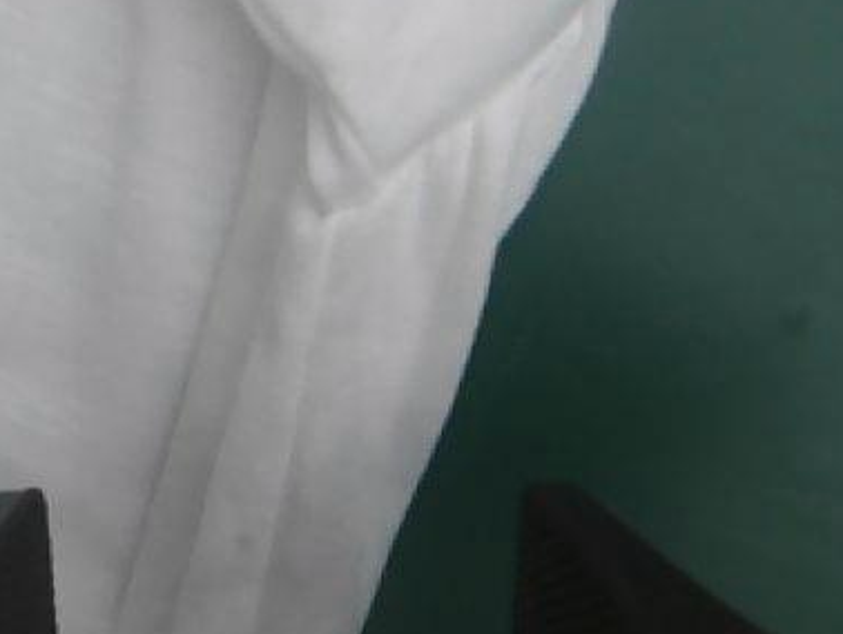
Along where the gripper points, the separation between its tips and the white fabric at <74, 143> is 6 centimetres.
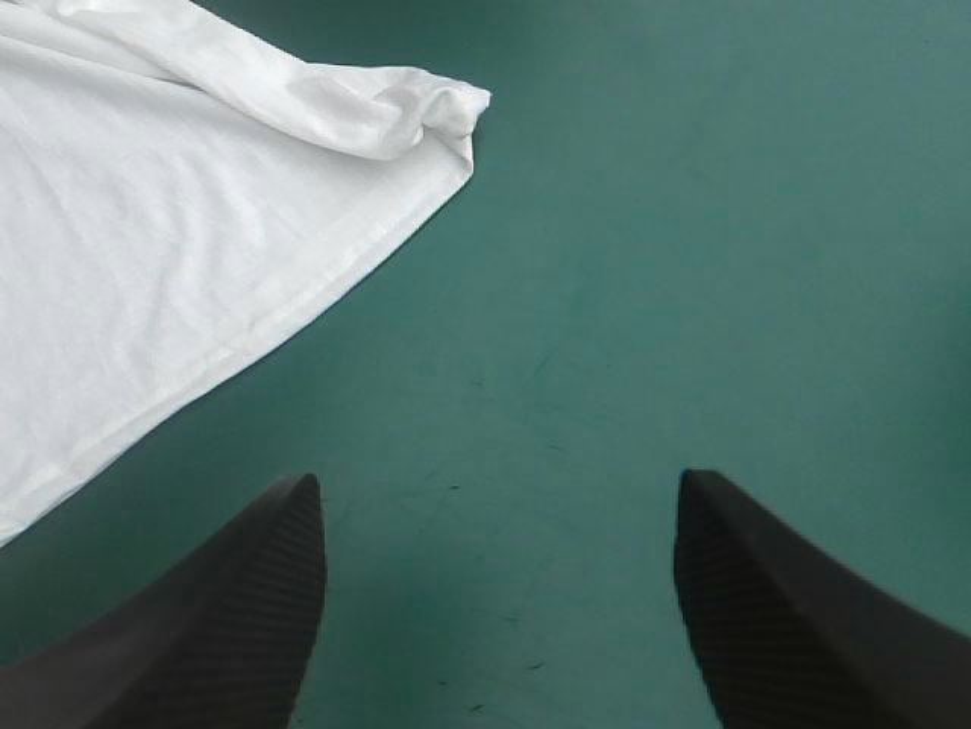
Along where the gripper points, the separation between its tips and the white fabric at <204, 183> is 32 centimetres.
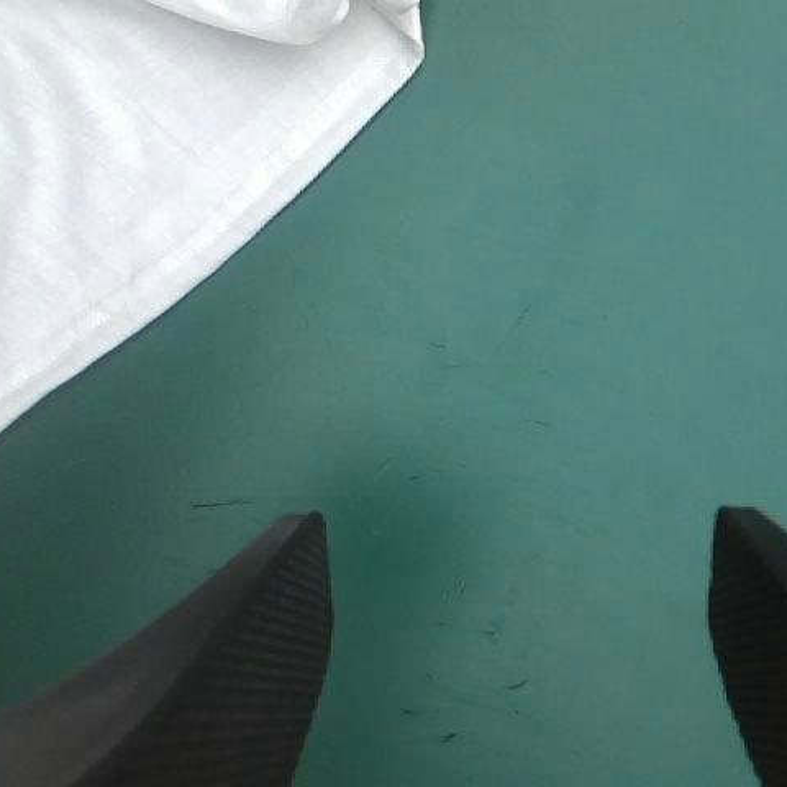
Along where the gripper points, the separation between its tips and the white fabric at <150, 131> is 24 centimetres.
